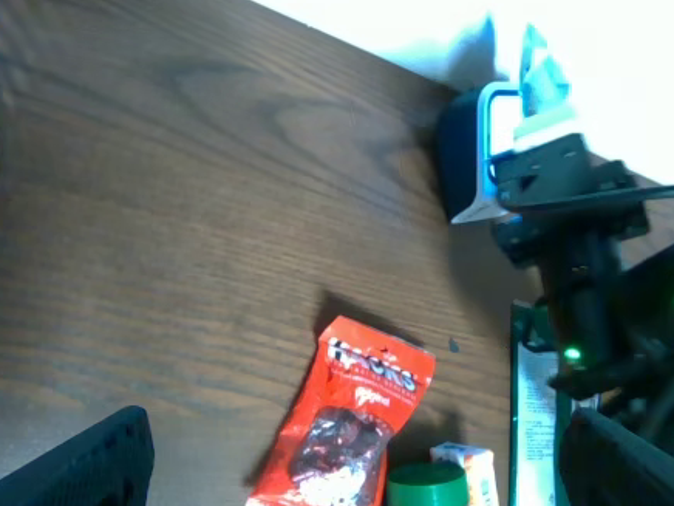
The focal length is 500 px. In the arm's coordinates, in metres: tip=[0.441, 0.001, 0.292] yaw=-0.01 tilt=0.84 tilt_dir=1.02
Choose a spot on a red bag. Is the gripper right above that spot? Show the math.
Red bag: at (320, 488)
Going straight down, the gripper lands at: (134, 389)
Gap right in the picture ≈ 0.132 m
Gap up in the picture ≈ -0.070 m
Picture right, in the arm's axes = (cos(yaw), sin(yaw)) = (cos(-0.01), sin(-0.01)) = (1.000, -0.010)
Picture up, in the arm's axes = (-sin(yaw), cos(yaw)) = (0.010, 1.000)
Move = gap right × picture right + gap up × picture up = 0.132 × (1.000, -0.010) + (-0.070) × (0.010, 1.000) = (0.131, -0.071) m
Goal = tip + move = (0.441, 0.001) + (0.131, -0.071) = (0.572, -0.070) m
Length of the move = √(0.131² + (-0.071)²) = 0.149 m
Lined up (within 0.02 m)? 0.149 ≥ 0.02, so no
